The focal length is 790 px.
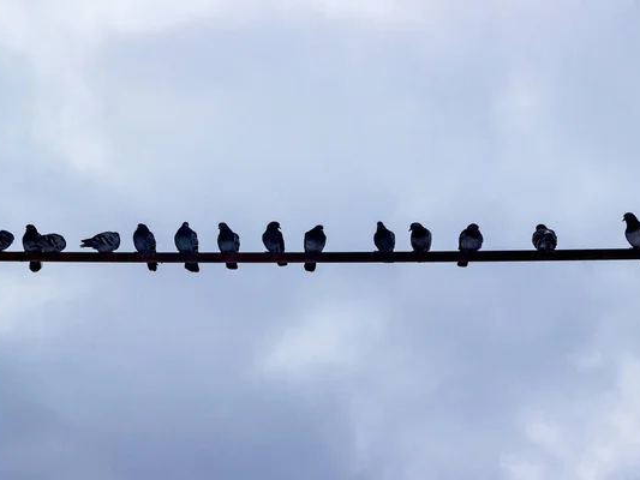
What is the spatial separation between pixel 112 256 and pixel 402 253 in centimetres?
393

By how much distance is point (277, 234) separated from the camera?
15.4m

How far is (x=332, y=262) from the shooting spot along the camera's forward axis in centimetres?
1026

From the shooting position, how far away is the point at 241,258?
1050 cm

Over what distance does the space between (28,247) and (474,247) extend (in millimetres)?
8637

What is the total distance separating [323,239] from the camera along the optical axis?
1536 centimetres

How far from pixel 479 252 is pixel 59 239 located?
8.38 m

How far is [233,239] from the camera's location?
15541mm

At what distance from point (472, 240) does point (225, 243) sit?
4.79 m

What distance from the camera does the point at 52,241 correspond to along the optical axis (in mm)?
14659

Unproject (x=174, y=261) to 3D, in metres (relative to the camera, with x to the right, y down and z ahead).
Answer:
(-1.94, 0.28, 10.58)

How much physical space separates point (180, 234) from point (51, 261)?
513 centimetres

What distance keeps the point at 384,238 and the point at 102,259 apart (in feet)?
20.6

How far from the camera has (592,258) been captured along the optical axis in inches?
396

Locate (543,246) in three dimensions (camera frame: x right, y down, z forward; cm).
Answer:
(399, 12, 1407)

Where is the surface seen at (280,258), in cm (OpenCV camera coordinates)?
(-53, 25, 1053)

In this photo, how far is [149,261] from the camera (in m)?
10.8

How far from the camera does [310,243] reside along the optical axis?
1531 centimetres
